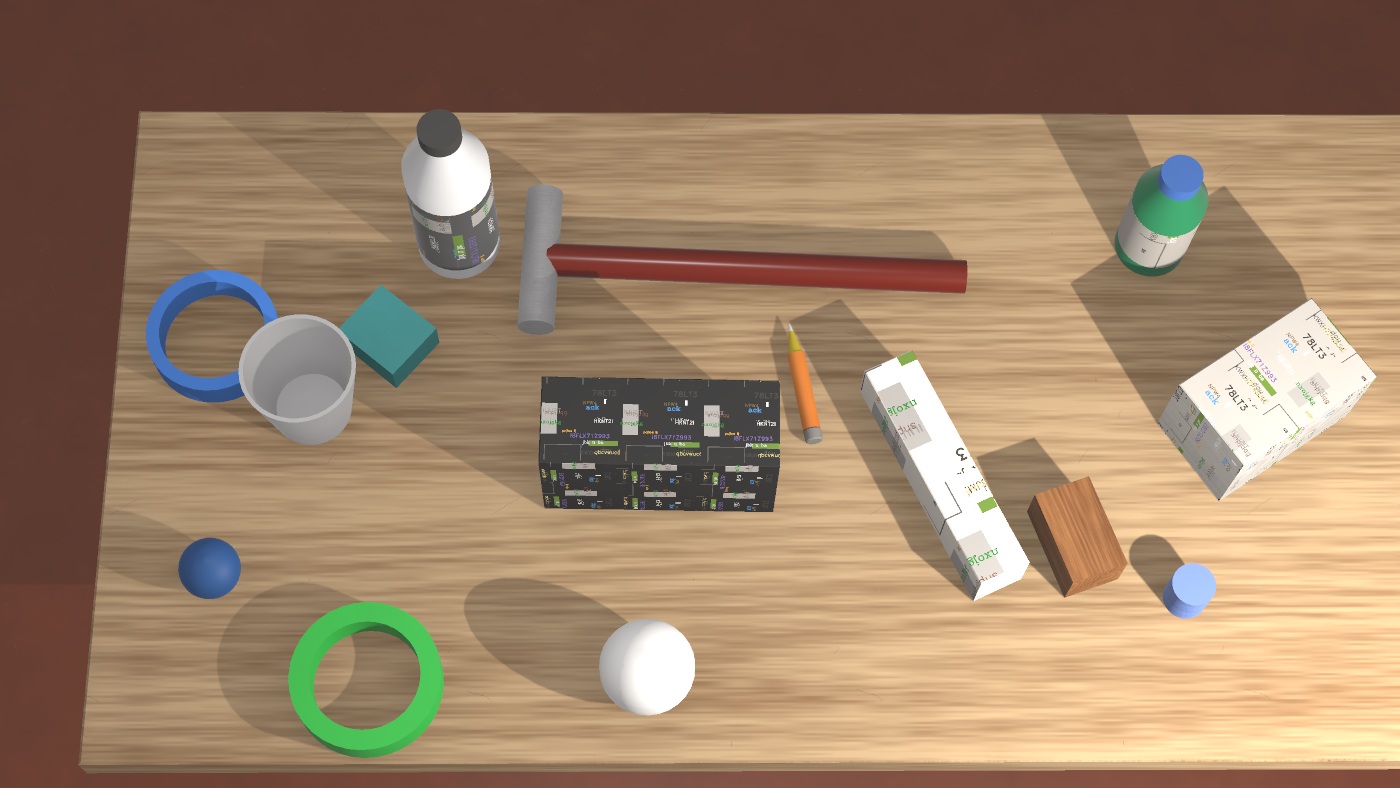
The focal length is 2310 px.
Q: Please verify whether the lens is less than 200 centimetres from point (1156, 102). Answer yes or no.
A: no
Q: What's the straight distance from the cup near (300, 377) over to the ball near (647, 667)? A rough figure will do. Don't use digits.
A: thirty-five centimetres
Q: distance from the box near (659, 444) to point (1156, 102)? A rough figure will do. Don't use digits.
A: one hundred eleven centimetres
Q: Please tell me the depth of the box near (659, 444) as seen from the camera. A rough figure will do. Don't use digits.
A: one hundred fifty-seven centimetres
Q: Along the viewing direction, how far away is the ball near (647, 667)? A rough figure will do. Don't use digits.
A: one hundred fifty-five centimetres
